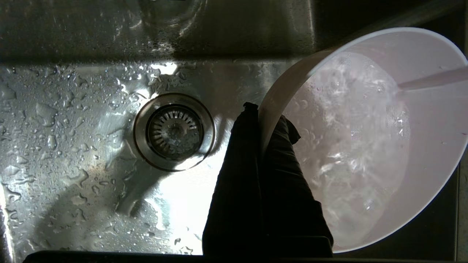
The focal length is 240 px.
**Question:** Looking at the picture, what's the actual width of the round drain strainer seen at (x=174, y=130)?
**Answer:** 11.3 centimeters

